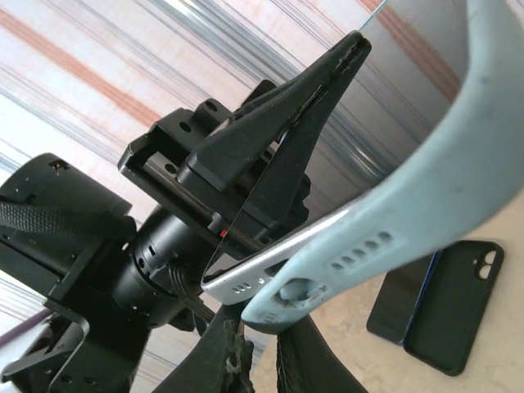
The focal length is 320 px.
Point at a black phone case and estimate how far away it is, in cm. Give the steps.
Position in the image: (446, 319)
Endpoints: (430, 365), (474, 240)
Size in the image = √((474 - 430)² + (365 - 240)²) = 133 px
True size ≈ 15.1 cm
Distance = focal length · true size / size in the image = 320 · 15.1 / 133 = 36.3 cm
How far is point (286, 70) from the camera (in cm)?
73.7
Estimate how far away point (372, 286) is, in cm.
49.2
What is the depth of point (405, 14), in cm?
47.7
